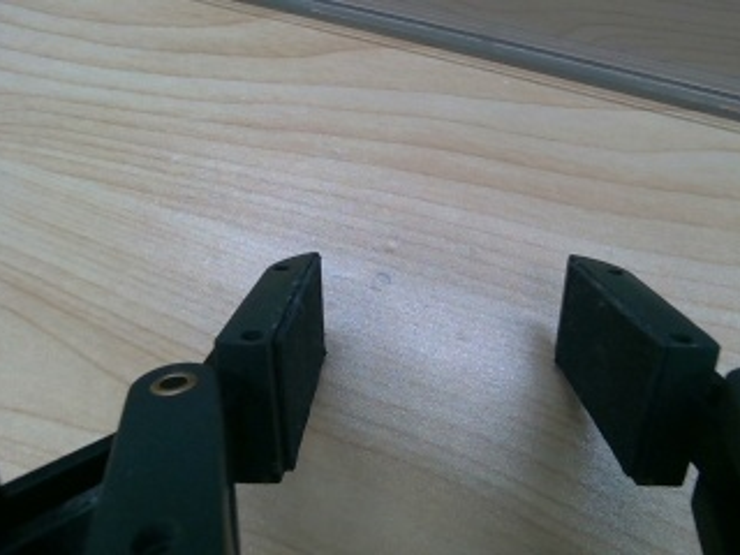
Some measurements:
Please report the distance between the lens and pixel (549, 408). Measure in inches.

Roughly 4.1 inches

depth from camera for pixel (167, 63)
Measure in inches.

Roughly 6.3 inches

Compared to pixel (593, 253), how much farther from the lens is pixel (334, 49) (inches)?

Roughly 1.5 inches

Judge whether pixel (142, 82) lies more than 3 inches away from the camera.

Yes

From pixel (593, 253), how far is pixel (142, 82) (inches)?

Roughly 5.5 inches

